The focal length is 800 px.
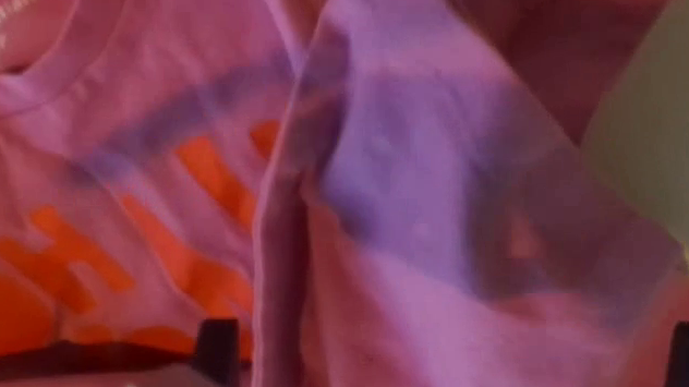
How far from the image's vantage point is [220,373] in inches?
5.08

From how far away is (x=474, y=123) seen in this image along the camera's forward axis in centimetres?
18.1

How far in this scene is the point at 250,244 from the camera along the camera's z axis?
8.75 inches

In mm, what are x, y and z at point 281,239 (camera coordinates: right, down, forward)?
(-17, 12, 211)

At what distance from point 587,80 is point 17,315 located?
16.9cm

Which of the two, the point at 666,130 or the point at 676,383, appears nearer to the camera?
the point at 676,383

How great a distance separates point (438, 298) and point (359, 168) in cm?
4.1

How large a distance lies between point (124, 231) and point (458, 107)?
0.331 ft

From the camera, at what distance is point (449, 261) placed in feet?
0.660

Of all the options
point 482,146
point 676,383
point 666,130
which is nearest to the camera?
point 676,383

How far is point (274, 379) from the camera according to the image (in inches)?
9.07

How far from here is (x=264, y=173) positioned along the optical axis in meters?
0.212

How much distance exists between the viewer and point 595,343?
0.205 meters

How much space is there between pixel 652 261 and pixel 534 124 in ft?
0.159

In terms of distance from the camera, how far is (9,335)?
23.1 cm

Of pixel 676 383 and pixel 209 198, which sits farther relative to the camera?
pixel 209 198

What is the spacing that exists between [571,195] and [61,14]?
5.04 inches

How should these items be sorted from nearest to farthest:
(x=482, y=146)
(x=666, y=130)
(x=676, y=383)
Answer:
(x=676, y=383)
(x=482, y=146)
(x=666, y=130)

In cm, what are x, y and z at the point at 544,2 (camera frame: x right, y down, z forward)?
(4.6, -4.4, 19.0)

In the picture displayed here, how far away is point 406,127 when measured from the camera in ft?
0.616

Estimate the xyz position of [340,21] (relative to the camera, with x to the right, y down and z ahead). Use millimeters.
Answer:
(-1, -38, 180)

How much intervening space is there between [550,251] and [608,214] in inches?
0.64
